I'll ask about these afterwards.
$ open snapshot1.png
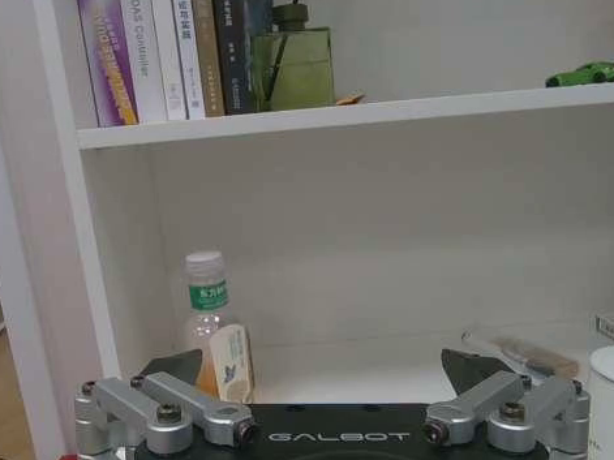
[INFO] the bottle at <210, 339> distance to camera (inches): 21.2
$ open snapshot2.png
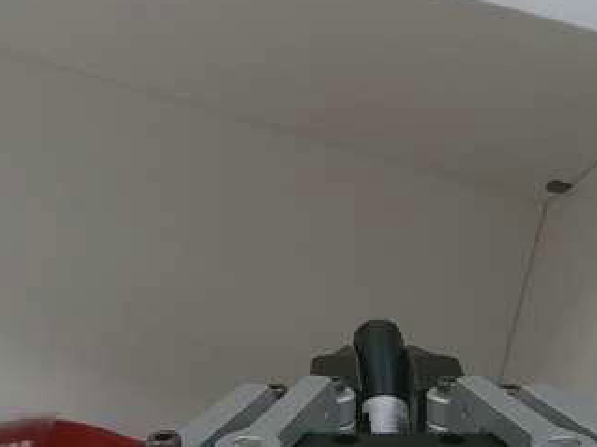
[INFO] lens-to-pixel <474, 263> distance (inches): 17.7
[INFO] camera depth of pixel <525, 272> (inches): 17.6
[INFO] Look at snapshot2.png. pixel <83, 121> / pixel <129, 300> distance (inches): 4.8
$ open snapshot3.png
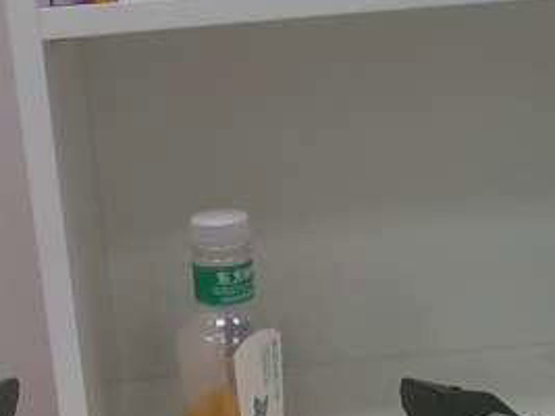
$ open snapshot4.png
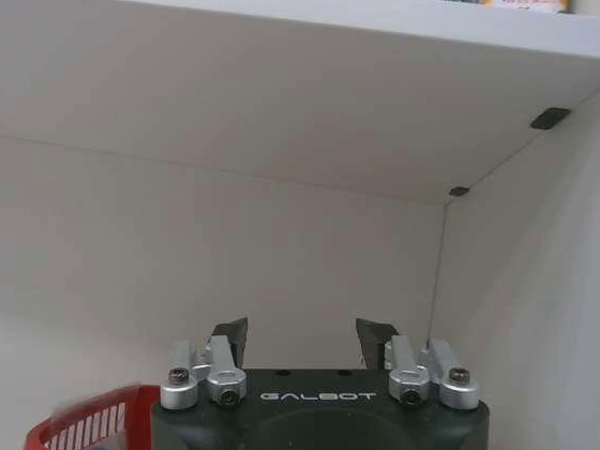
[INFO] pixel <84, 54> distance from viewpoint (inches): 9.1
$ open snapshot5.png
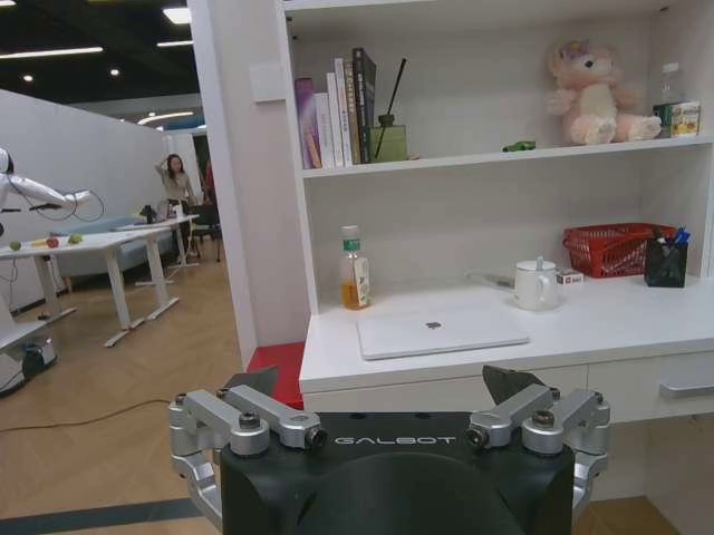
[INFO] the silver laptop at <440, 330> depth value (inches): 34.7
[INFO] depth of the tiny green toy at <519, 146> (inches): 42.2
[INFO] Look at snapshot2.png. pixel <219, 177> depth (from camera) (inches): 18.6
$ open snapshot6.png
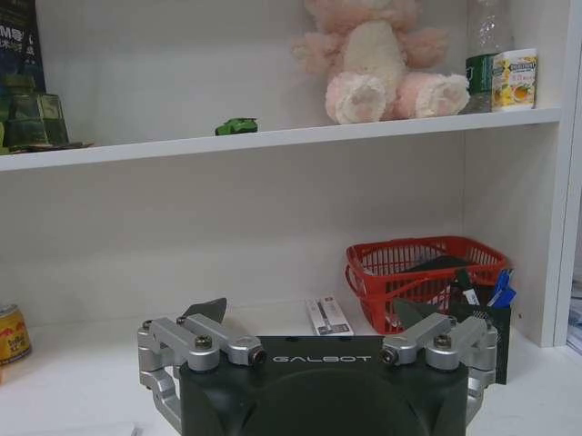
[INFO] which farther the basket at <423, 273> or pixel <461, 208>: pixel <461, 208>
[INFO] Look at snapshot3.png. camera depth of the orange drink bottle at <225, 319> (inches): 21.2
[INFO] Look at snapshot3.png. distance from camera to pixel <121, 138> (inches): 28.2
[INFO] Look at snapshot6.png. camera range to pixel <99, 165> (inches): 26.4
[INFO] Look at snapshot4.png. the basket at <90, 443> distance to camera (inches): 11.3
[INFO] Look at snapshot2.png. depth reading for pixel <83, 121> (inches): 19.2
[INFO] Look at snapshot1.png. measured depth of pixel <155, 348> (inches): 26.2
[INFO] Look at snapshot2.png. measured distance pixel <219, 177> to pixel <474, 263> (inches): 6.7
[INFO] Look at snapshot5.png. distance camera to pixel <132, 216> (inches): 205.3
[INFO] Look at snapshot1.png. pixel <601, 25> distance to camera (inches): 27.7
